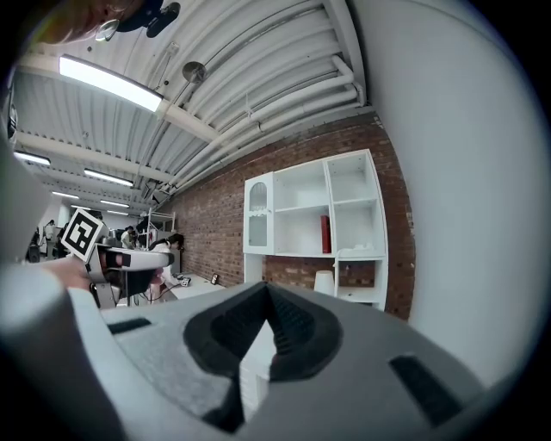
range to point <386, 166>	826 millimeters
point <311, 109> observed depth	954 millimeters
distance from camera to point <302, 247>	1060 millimeters
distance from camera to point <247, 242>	1047 millimeters
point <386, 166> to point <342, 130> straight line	564 millimeters
